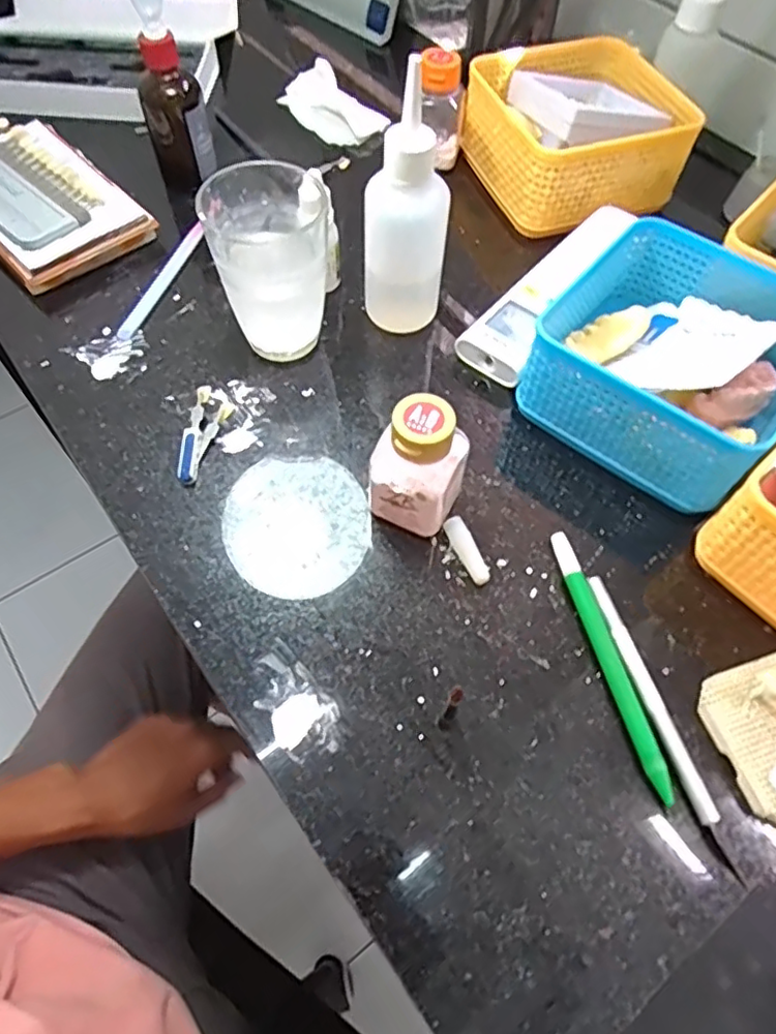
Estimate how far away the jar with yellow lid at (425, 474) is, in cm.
31.4
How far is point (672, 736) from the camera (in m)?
0.283
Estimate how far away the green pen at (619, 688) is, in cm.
30.0
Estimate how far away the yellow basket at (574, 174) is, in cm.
46.8
